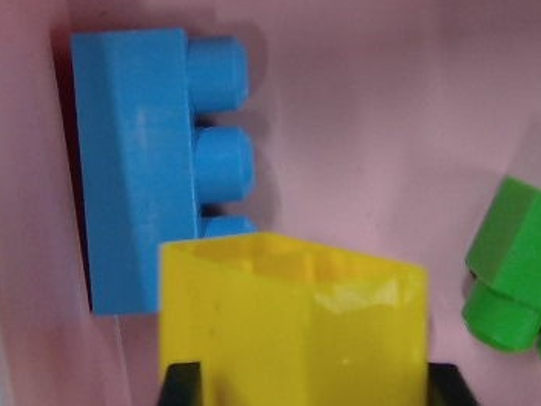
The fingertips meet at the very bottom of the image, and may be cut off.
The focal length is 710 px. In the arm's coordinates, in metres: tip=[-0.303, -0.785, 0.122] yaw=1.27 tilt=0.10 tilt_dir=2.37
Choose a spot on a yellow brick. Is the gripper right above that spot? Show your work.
Yellow brick: at (293, 360)
Where the gripper would land: (321, 396)
Error right in the image ≈ -0.008 m
Error up in the image ≈ 0.017 m
Image right, in the arm's axes = (cos(yaw), sin(yaw)) = (cos(1.27), sin(1.27)) = (0.296, 0.955)
Image up, in the arm's axes = (-sin(yaw), cos(yaw)) = (-0.955, 0.296)
Move = error right · image right + error up · image up = -0.008 · (0.296, 0.955) + 0.017 · (-0.955, 0.296) = (-0.019, -0.003) m
Target = tip + move = (-0.303, -0.785) + (-0.019, -0.003) = (-0.322, -0.788) m
Distance to move = √((-0.019)² + (-0.003)²) = 0.019 m
Lined up (within 0.02 m)? 0.019 < 0.02, so yes
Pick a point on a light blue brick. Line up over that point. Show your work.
Light blue brick: at (141, 169)
Where the gripper would land: (321, 396)
Error right in the image ≈ -0.050 m
Error up in the image ≈ 0.047 m
Image right, in the arm's axes = (cos(yaw), sin(yaw)) = (cos(1.27), sin(1.27)) = (0.296, 0.955)
Image up, in the arm's axes = (-sin(yaw), cos(yaw)) = (-0.955, 0.296)
Move = error right · image right + error up · image up = -0.050 · (0.296, 0.955) + 0.047 · (-0.955, 0.296) = (-0.060, -0.034) m
Target = tip + move = (-0.303, -0.785) + (-0.060, -0.034) = (-0.363, -0.819) m
Distance to move = √((-0.060)² + (-0.034)²) = 0.069 m
Lined up before the move (within 0.02 m)? 0.069 ≥ 0.02, so no
